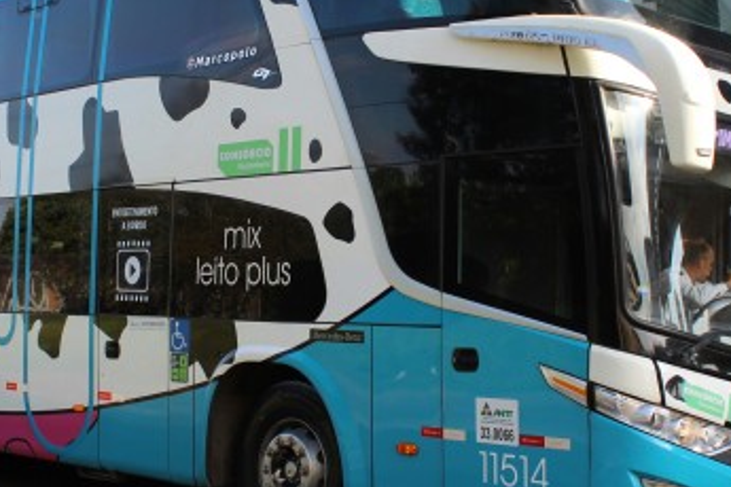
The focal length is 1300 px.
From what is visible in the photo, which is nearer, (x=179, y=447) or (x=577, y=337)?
(x=577, y=337)

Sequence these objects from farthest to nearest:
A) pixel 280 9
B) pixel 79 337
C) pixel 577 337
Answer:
pixel 79 337 > pixel 280 9 > pixel 577 337

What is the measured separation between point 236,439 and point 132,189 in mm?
2034

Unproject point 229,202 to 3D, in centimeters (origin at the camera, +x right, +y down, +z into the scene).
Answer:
(-91, -28, 865)

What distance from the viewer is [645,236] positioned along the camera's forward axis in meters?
6.60

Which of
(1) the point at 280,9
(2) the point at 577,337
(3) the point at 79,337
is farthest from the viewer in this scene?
(3) the point at 79,337

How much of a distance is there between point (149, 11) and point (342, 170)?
7.95 feet

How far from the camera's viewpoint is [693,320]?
666cm

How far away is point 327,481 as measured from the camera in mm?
7980

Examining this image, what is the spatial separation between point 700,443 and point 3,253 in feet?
20.5

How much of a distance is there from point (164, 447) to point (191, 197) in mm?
1728

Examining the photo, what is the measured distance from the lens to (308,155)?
806 cm

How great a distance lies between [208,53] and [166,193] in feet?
3.44

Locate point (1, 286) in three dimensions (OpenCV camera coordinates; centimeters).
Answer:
(-300, 36, 1062)

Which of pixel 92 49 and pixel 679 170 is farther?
pixel 92 49

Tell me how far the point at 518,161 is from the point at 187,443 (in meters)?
3.24

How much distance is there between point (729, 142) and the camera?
23.1ft

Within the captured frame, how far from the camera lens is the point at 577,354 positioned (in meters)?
6.60

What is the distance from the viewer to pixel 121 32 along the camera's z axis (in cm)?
959

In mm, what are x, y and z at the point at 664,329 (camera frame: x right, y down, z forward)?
(1482, 423, 6533)

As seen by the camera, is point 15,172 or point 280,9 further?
point 15,172

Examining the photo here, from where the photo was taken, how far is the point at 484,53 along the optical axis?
7118 millimetres

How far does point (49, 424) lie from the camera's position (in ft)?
32.9
